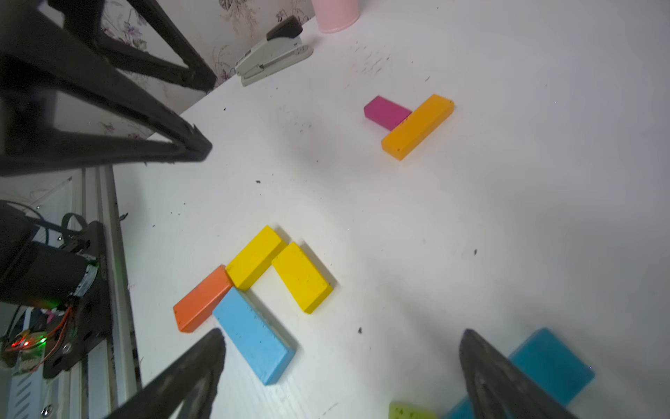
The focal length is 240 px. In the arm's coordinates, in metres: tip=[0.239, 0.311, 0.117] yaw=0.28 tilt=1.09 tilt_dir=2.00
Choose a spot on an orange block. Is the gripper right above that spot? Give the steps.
Orange block: at (194, 309)
Where the gripper would land: (375, 361)
Error right in the image ≈ -0.173 m
Error up in the image ≈ 0.042 m
Image right, in the arm's axes = (cos(yaw), sin(yaw)) = (cos(0.28), sin(0.28)) = (0.961, 0.276)
Image up, in the arm's axes = (-sin(yaw), cos(yaw)) = (-0.276, 0.961)
Move = error right * image right + error up * image up = -0.173 * (0.961, 0.276) + 0.042 * (-0.276, 0.961) = (-0.178, -0.007) m
Target = tip + move = (0.239, 0.311) + (-0.178, -0.007) = (0.061, 0.304) m
Length of the move = sqrt((-0.178)^2 + (-0.007)^2) = 0.178 m
Lined up (within 0.02 m)? 0.178 >= 0.02, so no
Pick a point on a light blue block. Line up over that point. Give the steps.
Light blue block: at (266, 351)
Where the gripper would land: (375, 361)
Error right in the image ≈ -0.086 m
Error up in the image ≈ 0.007 m
Image right, in the arm's axes = (cos(yaw), sin(yaw)) = (cos(0.28), sin(0.28)) = (0.961, 0.276)
Image up, in the arm's axes = (-sin(yaw), cos(yaw)) = (-0.276, 0.961)
Move = error right * image right + error up * image up = -0.086 * (0.961, 0.276) + 0.007 * (-0.276, 0.961) = (-0.085, -0.017) m
Target = tip + move = (0.239, 0.311) + (-0.085, -0.017) = (0.154, 0.294) m
Length of the move = sqrt((-0.085)^2 + (-0.017)^2) = 0.087 m
Lined up before moving (within 0.02 m)? 0.087 >= 0.02, so no
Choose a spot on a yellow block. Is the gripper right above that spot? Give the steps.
Yellow block: at (408, 134)
Where the gripper would land: (375, 361)
Error right in the image ≈ 0.058 m
Error up in the image ≈ 0.206 m
Image right, in the arm's axes = (cos(yaw), sin(yaw)) = (cos(0.28), sin(0.28)) = (0.961, 0.276)
Image up, in the arm's axes = (-sin(yaw), cos(yaw)) = (-0.276, 0.961)
Move = error right * image right + error up * image up = 0.058 * (0.961, 0.276) + 0.206 * (-0.276, 0.961) = (-0.001, 0.214) m
Target = tip + move = (0.239, 0.311) + (-0.001, 0.214) = (0.238, 0.525) m
Length of the move = sqrt((-0.001)^2 + 0.214^2) = 0.214 m
Lined up (within 0.02 m)? 0.214 >= 0.02, so no
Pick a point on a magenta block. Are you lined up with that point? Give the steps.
Magenta block: at (382, 111)
Where the gripper would land: (375, 361)
Error right in the image ≈ 0.034 m
Error up in the image ≈ 0.255 m
Image right, in the arm's axes = (cos(yaw), sin(yaw)) = (cos(0.28), sin(0.28)) = (0.961, 0.276)
Image up, in the arm's axes = (-sin(yaw), cos(yaw)) = (-0.276, 0.961)
Move = error right * image right + error up * image up = 0.034 * (0.961, 0.276) + 0.255 * (-0.276, 0.961) = (-0.038, 0.254) m
Target = tip + move = (0.239, 0.311) + (-0.038, 0.254) = (0.201, 0.565) m
Length of the move = sqrt((-0.038)^2 + 0.254^2) = 0.257 m
Lined up (within 0.02 m)? 0.257 >= 0.02, so no
